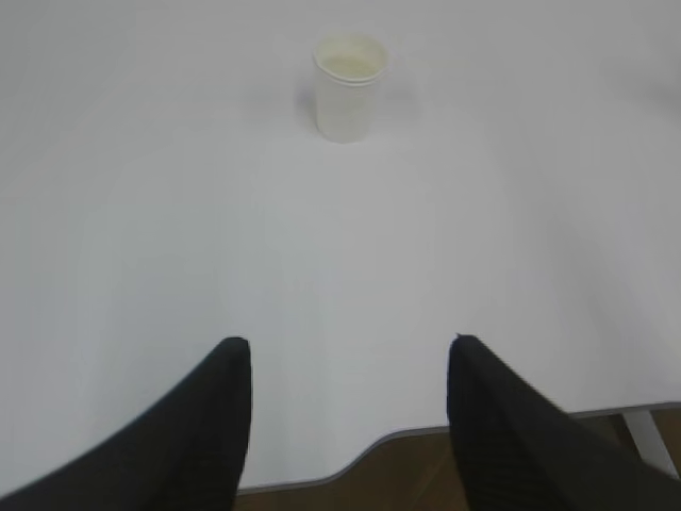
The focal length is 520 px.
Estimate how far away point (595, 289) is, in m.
0.439
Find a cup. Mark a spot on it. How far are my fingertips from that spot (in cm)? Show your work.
Where the fingertips would meet: at (350, 376), depth ≈ 12.0 cm
Cup: at (351, 61), depth ≈ 49.5 cm
Forward = object depth − fingertip depth = 49.5 − 12.0 = 37.5 cm
Right of the fingertips ≈ 0.8 cm
Down from the fingertips ≈ -19.8 cm
Distance = √(forward² + right² + down²) = √(37.5² + 0.8² + (-19.8)²) = 42.4 cm
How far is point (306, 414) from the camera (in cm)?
35.8
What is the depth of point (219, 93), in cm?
55.8
